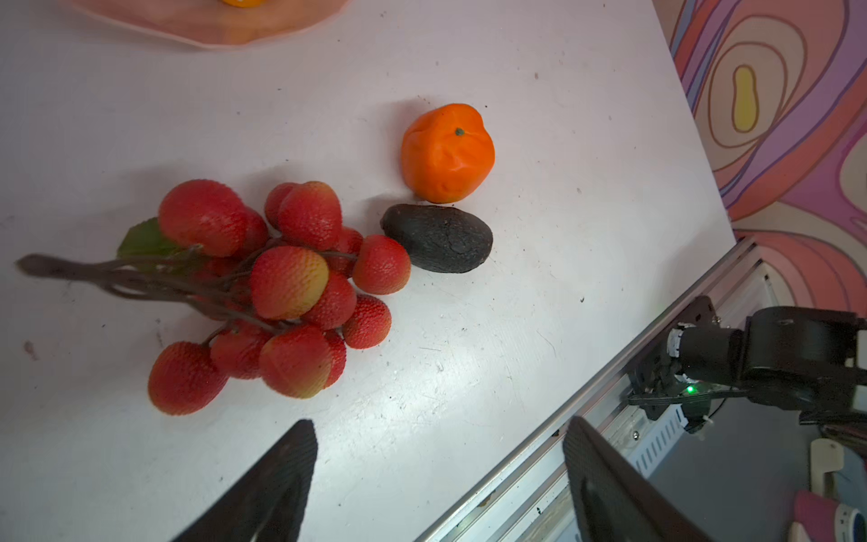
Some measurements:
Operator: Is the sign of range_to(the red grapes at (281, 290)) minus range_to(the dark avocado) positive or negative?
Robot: negative
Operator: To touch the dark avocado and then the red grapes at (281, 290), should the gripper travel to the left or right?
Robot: left
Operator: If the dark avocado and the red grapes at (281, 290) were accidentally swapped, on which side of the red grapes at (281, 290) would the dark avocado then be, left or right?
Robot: left
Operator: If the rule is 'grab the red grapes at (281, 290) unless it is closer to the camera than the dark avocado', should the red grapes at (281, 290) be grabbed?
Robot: no
